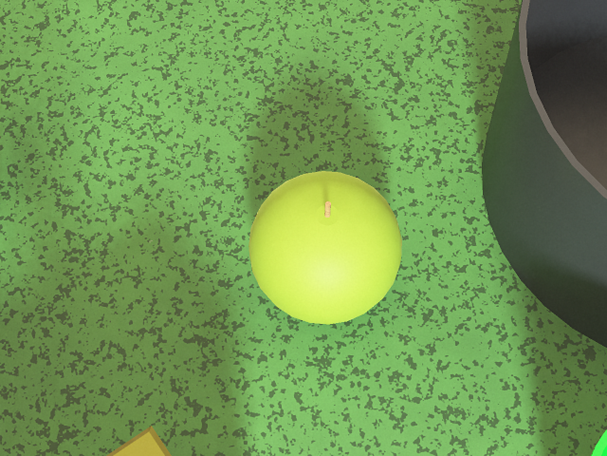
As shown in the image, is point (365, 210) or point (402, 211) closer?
point (365, 210)

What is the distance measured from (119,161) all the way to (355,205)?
14.4 centimetres

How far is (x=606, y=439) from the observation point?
1.246 feet

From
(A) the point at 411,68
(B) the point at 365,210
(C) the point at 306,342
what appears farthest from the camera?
(A) the point at 411,68

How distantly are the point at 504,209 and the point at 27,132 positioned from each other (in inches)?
9.67

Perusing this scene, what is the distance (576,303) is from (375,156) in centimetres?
12.8

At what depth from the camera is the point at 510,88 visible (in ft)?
1.50

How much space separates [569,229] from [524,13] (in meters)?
0.09

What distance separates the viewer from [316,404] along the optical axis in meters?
0.49

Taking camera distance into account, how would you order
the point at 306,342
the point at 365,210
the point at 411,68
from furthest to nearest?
the point at 411,68 → the point at 306,342 → the point at 365,210

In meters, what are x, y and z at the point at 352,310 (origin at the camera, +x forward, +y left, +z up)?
(0.468, -0.021, -0.036)

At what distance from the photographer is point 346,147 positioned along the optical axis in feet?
1.80

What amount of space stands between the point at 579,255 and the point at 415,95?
149 mm

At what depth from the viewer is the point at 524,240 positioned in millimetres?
489

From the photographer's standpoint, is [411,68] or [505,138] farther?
[411,68]

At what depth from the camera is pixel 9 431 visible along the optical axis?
0.48 metres

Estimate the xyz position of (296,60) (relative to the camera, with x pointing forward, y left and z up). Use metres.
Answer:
(0.572, 0.004, 0.090)

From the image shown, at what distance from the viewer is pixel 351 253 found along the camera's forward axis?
1.492 ft

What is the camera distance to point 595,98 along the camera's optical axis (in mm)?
558

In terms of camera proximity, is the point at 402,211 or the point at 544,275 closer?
the point at 544,275

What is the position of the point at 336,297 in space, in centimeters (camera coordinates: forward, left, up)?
(46.0, -1.4, -3.0)

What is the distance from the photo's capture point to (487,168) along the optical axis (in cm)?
52.3

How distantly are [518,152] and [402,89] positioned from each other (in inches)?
4.72
